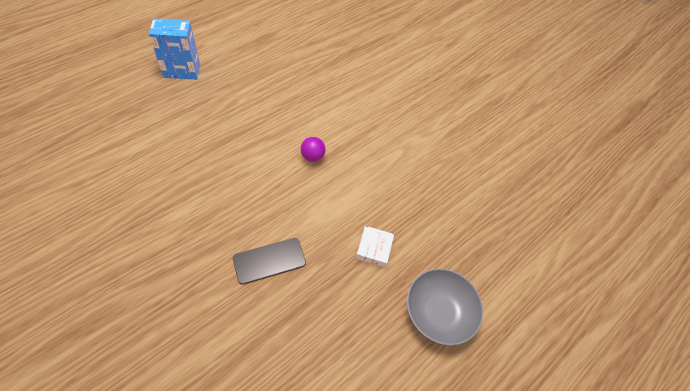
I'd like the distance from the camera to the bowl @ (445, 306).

1.011 metres

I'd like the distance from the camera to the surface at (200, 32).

1.399 metres

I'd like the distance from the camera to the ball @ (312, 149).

1.133 metres

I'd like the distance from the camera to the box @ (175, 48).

1.195 metres

